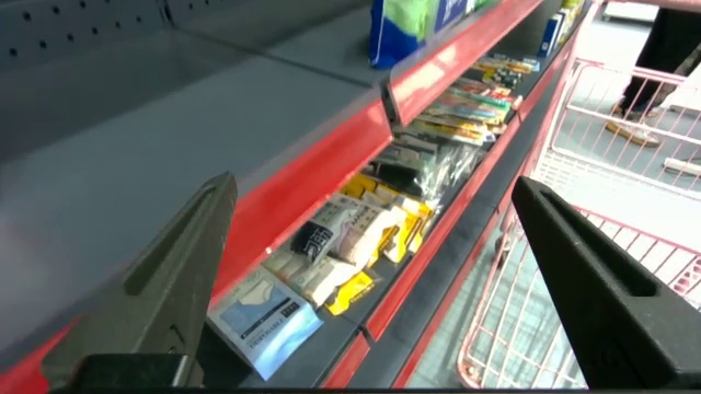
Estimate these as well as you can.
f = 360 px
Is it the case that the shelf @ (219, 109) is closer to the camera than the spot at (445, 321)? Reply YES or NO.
YES
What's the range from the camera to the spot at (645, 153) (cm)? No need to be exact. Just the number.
173
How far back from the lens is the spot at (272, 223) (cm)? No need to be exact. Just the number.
23
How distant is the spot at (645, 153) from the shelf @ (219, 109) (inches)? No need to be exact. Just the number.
83
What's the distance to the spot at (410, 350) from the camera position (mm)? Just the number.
976
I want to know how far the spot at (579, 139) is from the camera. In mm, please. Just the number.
1843
